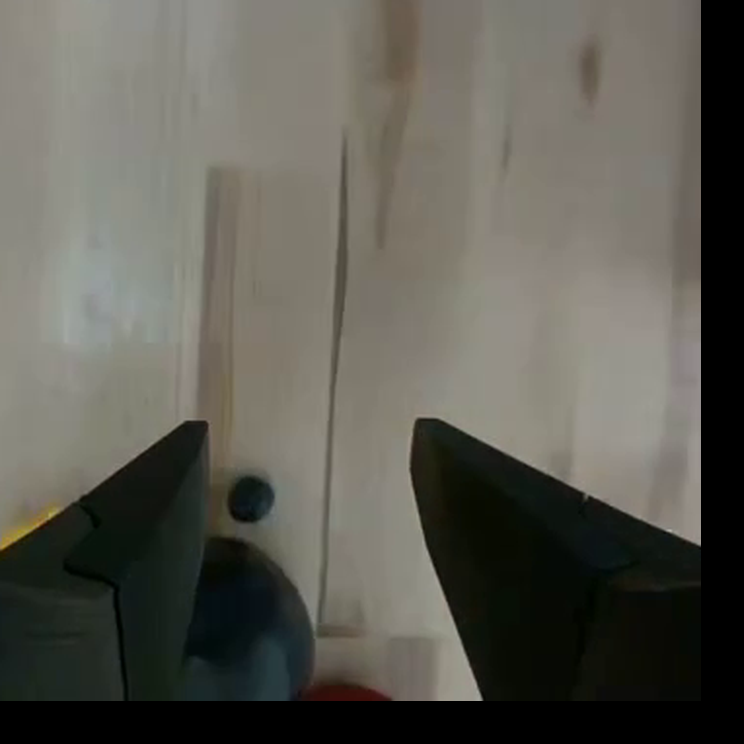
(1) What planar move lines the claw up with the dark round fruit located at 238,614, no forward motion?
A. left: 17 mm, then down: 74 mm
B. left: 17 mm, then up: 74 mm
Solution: A. left: 17 mm, then down: 74 mm
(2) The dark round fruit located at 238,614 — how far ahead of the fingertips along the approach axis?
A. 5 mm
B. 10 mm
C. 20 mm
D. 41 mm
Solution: D. 41 mm
